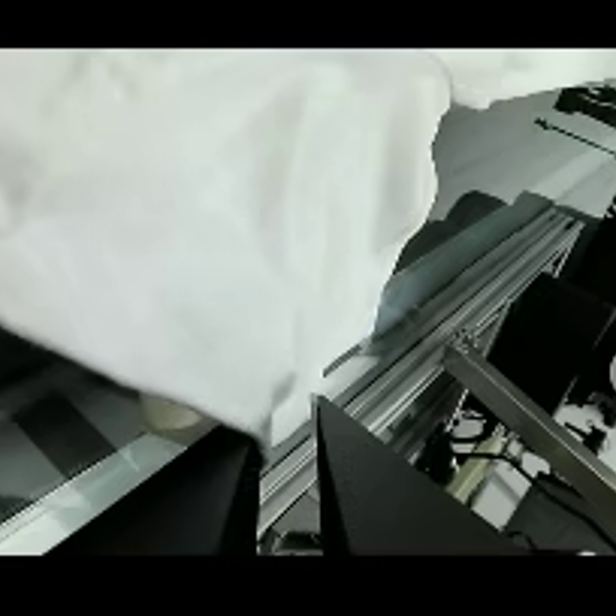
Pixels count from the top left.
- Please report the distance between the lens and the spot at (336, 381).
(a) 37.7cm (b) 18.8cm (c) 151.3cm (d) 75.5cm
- (a) 37.7cm
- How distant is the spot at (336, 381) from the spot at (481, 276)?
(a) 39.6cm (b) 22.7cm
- (b) 22.7cm
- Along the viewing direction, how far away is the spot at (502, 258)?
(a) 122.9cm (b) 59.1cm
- (b) 59.1cm
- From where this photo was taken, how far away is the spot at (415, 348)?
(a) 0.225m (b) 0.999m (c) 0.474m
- (c) 0.474m
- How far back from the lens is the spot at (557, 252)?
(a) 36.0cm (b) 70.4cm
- (b) 70.4cm
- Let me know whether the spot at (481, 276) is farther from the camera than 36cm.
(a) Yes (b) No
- (a) Yes
